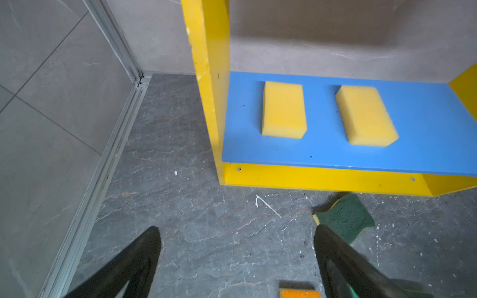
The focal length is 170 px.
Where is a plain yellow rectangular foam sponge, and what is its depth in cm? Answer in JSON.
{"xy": [370, 128], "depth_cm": 27.8}
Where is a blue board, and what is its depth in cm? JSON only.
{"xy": [434, 147], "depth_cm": 29.5}
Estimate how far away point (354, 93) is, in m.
0.314
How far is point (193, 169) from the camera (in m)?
0.415
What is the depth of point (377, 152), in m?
0.287
